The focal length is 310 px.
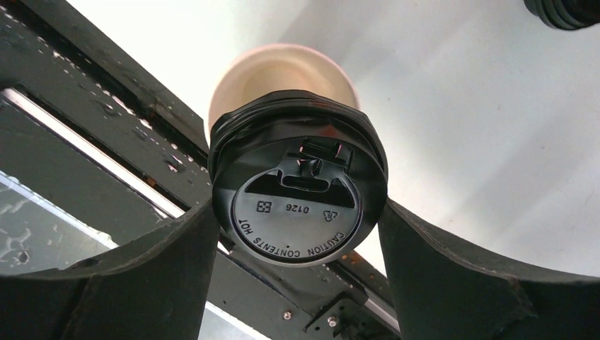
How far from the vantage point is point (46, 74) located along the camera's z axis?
0.247 metres

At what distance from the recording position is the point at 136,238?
0.302m

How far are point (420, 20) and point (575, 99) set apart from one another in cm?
19.1

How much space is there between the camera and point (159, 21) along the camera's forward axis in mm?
244

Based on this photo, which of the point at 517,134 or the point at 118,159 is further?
the point at 517,134

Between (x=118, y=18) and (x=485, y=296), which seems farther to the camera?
(x=118, y=18)

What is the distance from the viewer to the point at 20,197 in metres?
0.275

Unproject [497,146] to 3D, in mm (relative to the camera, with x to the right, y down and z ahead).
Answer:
(205, -25, 318)

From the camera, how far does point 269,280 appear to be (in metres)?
0.340

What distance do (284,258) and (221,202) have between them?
0.143 feet

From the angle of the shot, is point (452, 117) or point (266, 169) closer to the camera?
point (266, 169)

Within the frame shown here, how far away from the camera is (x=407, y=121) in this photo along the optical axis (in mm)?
298

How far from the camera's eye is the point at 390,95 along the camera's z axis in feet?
0.941

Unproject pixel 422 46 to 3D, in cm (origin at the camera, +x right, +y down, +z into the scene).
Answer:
(10.8, -11.2, 27.4)

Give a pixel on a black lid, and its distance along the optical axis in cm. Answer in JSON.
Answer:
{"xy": [297, 171], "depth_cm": 12.9}

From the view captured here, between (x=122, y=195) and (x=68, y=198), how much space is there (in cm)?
4.8

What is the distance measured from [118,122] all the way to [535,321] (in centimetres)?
30.2

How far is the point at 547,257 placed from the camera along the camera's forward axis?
1.250 ft
